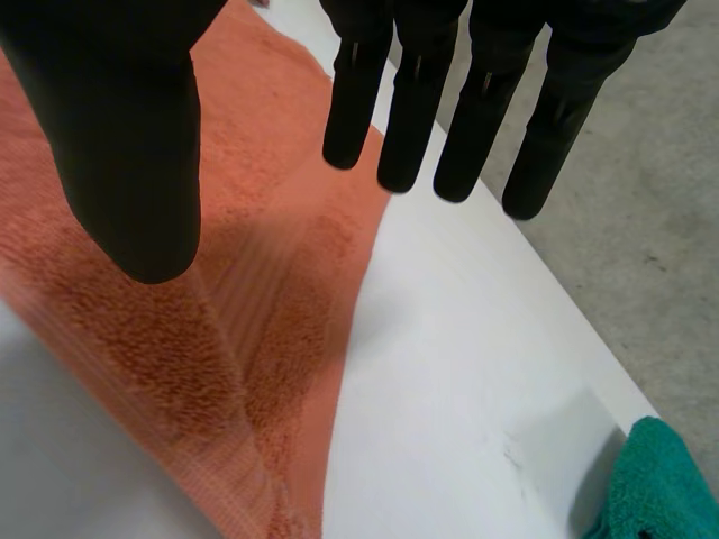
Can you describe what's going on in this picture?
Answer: A black robotic hand reaches in from the top of the view, over a white table. An orange towel lies across the left side of the table, and a bit of green cloth shows in the bottom right corner. A grey floor can be seen beyond the table's edge.
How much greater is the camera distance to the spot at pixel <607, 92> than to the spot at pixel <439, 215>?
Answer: about 4.6 in
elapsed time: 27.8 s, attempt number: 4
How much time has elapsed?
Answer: 27.8 s
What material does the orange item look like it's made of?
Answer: It looks like terry cloth, the looped fabric used for towels.
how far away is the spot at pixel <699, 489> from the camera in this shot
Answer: about 13.1 in
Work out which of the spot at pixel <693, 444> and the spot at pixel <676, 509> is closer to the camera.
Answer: the spot at pixel <676, 509>
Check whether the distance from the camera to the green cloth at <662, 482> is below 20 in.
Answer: yes
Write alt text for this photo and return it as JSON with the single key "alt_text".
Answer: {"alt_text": "Black robotic fingers above a white table with an orange towel and part of a green cloth"}
